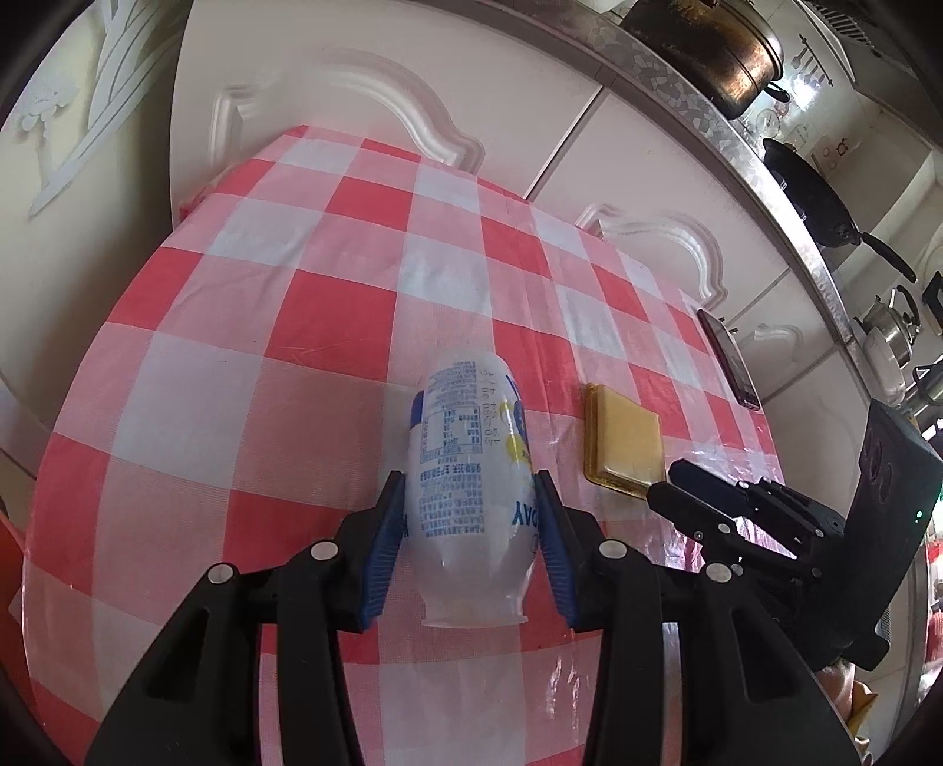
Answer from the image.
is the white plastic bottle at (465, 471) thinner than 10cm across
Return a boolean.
True
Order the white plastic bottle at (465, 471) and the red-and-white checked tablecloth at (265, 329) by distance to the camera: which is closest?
white plastic bottle
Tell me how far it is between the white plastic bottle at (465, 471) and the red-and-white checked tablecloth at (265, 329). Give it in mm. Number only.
108
